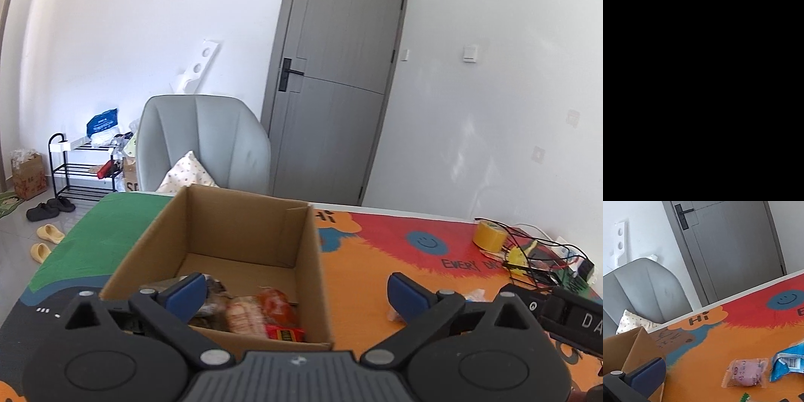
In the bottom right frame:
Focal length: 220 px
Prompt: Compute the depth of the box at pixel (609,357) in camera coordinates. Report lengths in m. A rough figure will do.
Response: 0.4 m.

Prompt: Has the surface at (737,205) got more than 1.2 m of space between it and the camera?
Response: Yes.

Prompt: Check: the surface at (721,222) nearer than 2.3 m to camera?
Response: Yes.

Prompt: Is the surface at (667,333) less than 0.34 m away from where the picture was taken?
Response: No.

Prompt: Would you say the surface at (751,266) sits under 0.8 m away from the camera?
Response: No.

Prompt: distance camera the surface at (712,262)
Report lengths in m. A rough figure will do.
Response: 2.0 m.

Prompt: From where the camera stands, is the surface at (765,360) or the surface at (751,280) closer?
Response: The surface at (765,360).

